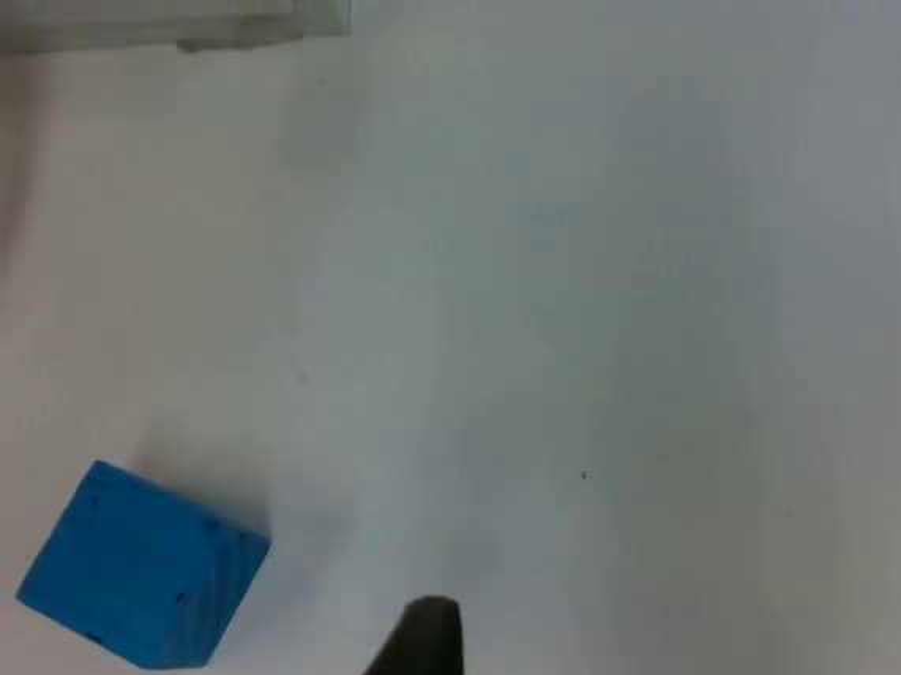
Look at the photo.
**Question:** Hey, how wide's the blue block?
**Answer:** 6.5 cm

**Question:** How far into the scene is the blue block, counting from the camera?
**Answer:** 29.9 cm

